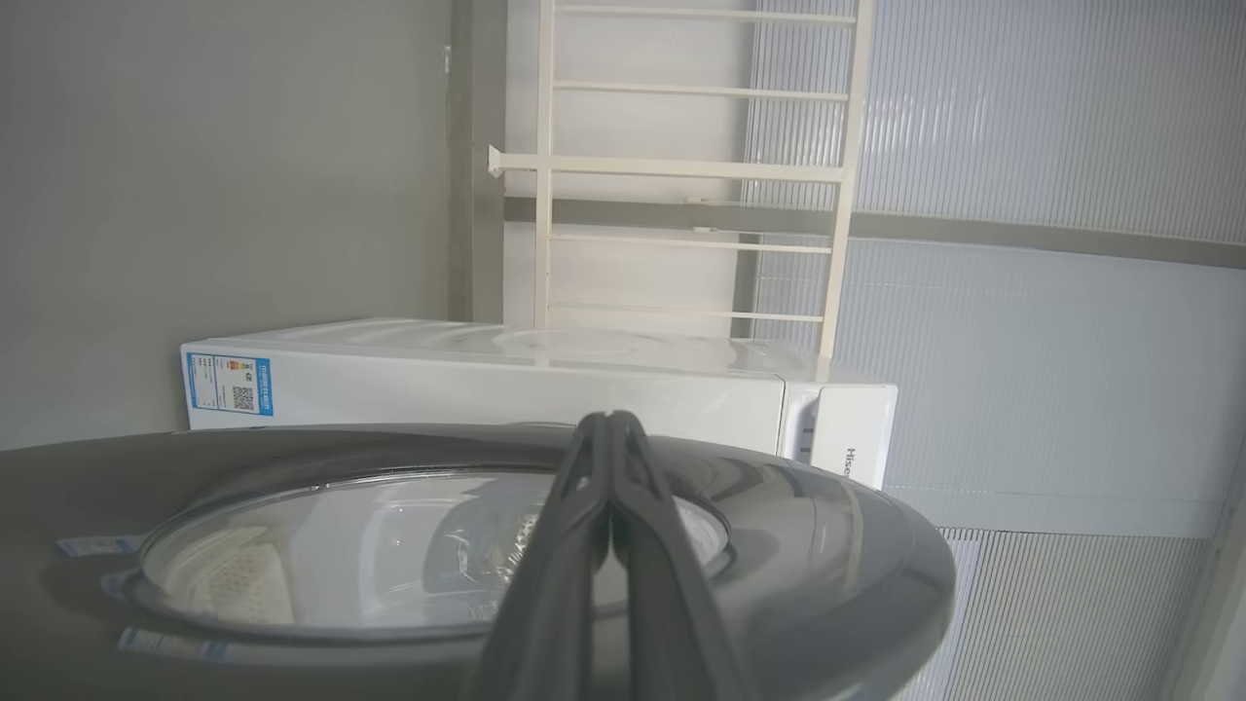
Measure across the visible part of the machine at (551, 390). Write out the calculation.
Actual span ≈ 75.6 cm
Edge pixels: (180, 358), (893, 420)
Apparent span = √((893 - 180)² + (420 - 358)²) = 716 px
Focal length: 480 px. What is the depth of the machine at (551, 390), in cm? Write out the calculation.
Distance from the camera = focal length · actual span / apparent span = 480 · 75.6 / 716 = 50.7 cm
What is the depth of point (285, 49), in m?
0.640
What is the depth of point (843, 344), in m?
1.252
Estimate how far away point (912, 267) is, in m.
1.196
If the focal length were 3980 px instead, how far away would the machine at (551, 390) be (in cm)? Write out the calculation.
Distance from the camera = focal length · actual span / apparent span = 3980 · 75.6 / 716 = 420.2 cm
